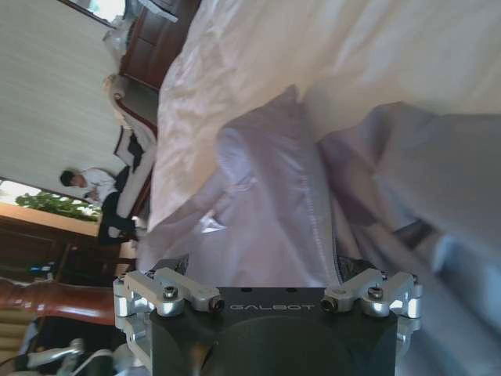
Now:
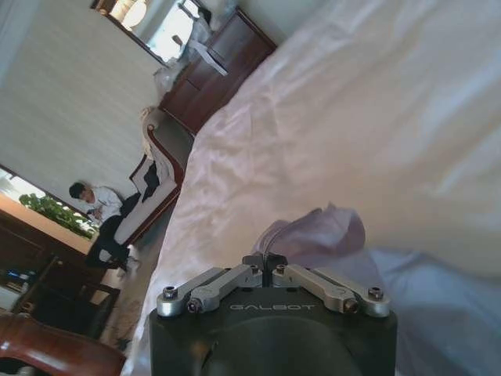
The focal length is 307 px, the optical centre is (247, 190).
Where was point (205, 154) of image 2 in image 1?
[170, 105]
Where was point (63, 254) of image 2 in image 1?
[74, 240]
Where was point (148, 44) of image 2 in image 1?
[89, 8]
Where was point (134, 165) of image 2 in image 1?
[114, 140]
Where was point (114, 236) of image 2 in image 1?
[117, 212]
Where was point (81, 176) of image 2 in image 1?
[66, 164]
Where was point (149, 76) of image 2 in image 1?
[100, 42]
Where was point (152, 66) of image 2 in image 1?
[99, 31]
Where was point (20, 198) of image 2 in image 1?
[16, 200]
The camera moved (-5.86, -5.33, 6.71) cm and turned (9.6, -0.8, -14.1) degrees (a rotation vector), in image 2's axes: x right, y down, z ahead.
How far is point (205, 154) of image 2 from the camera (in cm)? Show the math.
Same point in image 1: (170, 105)
Lens distortion: small
With the camera's turn undone = (170, 105) rotated by (-9.6, 0.8, 14.1) degrees = (193, 143)
Parallax in x = 193 - 205 = -12 px
Pixels from centre = 193 - 247 = -54 px
Depth = (focal length * move right - pixels from centre * move ahead) / parallax = (307 * (-5.86) - (-54) * 6.71) / (-12) = (-1799.02 - (-362.34)) / (-12) = -1436.68 / (-12) = 119.7 cm
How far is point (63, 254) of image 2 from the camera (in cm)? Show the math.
Same point in image 1: (74, 240)
Lens distortion: small
With the camera's turn undone = (74, 240) rotated by (-9.6, 0.8, 14.1) degrees = (61, 249)
Parallax in y = 249 - 254 = -5 px, too small to triangulate
Depth by eye: about 464.9 cm
